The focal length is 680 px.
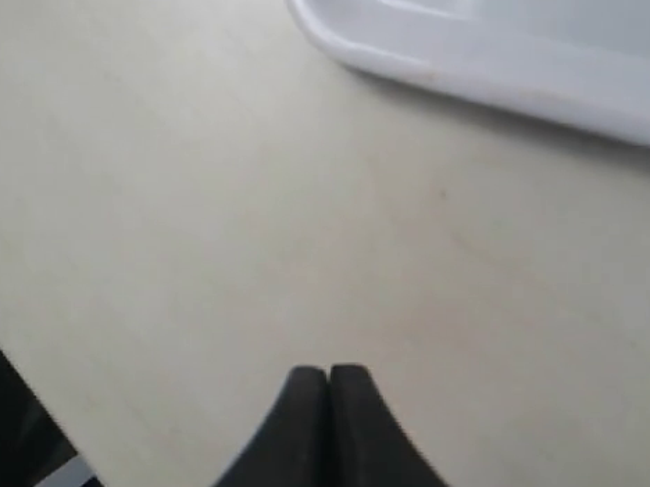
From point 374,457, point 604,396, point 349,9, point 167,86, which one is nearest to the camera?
point 374,457

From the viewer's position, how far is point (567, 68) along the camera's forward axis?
0.517 ft

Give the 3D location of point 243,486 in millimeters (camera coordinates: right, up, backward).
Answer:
(-9, -28, -79)

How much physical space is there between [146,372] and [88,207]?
5.7cm

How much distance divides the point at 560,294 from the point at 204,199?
0.10 meters

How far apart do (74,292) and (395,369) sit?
0.363ft

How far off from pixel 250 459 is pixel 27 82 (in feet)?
0.64

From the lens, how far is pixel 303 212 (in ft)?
0.62

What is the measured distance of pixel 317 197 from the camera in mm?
187

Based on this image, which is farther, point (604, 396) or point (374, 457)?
point (604, 396)

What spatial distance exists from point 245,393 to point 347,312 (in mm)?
40

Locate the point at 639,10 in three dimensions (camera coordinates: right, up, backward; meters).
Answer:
(0.070, 0.052, -0.153)

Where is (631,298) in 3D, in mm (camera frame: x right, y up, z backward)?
(68, -12, -154)

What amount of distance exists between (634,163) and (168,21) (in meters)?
0.14

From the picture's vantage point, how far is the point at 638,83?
0.15 metres

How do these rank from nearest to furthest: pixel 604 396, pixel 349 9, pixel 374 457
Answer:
1. pixel 374 457
2. pixel 604 396
3. pixel 349 9

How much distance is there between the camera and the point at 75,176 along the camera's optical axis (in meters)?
0.23

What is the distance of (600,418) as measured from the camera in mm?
156

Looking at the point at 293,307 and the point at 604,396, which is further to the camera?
the point at 293,307

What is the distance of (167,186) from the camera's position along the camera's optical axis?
0.21 m

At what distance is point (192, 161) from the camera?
0.20 metres

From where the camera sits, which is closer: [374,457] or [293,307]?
[374,457]

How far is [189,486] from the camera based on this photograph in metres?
0.20
